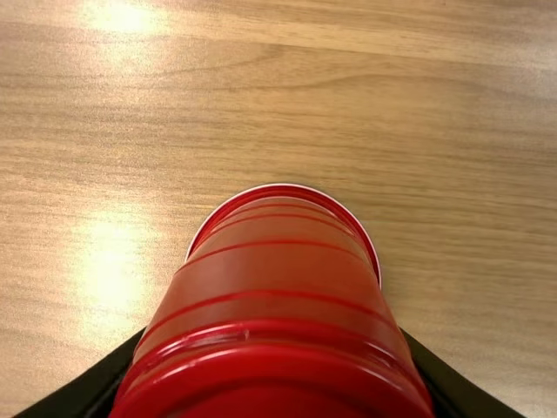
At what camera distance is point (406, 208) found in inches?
6.25

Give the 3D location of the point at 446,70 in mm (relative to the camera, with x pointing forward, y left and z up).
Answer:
(152, -79, 63)

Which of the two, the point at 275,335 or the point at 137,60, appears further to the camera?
the point at 137,60

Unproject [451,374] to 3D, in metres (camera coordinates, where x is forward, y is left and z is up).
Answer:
(0.061, -0.032, -0.030)

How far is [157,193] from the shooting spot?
0.161m

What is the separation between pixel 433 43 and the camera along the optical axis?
0.495 ft

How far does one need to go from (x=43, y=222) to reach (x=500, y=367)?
237mm

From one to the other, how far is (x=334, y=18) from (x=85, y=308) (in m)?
0.183

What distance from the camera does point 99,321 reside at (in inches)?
6.63

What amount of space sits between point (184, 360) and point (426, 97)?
151mm

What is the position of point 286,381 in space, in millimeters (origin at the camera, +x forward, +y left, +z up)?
(52, -2, -26)

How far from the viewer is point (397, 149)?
15.6cm

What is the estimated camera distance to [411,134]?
0.155 metres

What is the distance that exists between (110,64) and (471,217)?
18.3cm

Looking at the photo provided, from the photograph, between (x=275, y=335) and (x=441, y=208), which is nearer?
(x=275, y=335)

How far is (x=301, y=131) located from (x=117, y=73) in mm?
89

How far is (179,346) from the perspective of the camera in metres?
0.056

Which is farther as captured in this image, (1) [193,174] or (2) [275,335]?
(1) [193,174]

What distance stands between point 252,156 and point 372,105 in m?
0.059

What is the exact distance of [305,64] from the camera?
0.502 ft

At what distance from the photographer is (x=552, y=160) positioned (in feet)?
0.508
